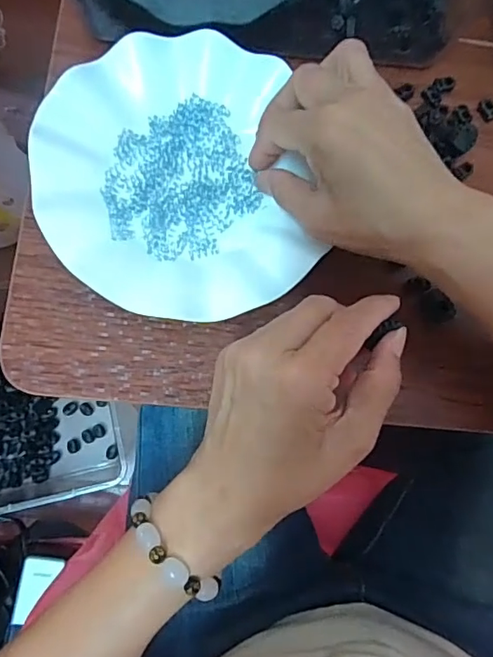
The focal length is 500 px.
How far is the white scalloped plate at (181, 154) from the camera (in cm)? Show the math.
Edge pixels: (47, 244), (326, 246)
True size ≈ 17.4 cm
Size in pixels = √((326 - 47)² + (246 - 244)²) = 279 px
Depth = focal length × true size / size in pixels = 500 × 17.4 / 279 = 31.2 cm
